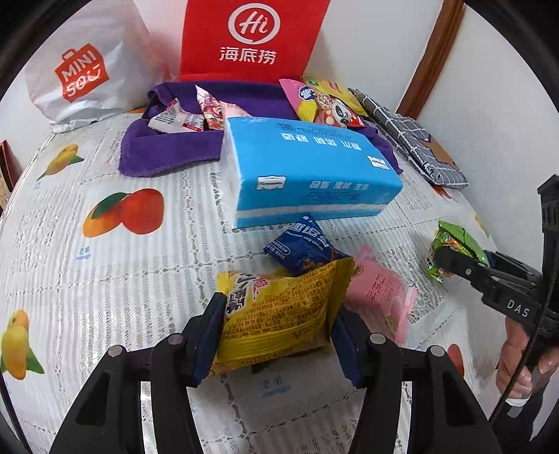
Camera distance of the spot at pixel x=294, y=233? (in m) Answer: 0.157 metres
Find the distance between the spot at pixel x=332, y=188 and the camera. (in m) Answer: 0.152 metres
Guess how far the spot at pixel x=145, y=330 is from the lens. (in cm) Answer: 10.8 centimetres
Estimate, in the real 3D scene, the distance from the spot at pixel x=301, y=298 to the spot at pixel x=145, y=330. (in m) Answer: 0.100 metres
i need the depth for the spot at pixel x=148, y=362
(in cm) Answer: 6.3 centimetres
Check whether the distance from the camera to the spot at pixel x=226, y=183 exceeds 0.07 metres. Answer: yes
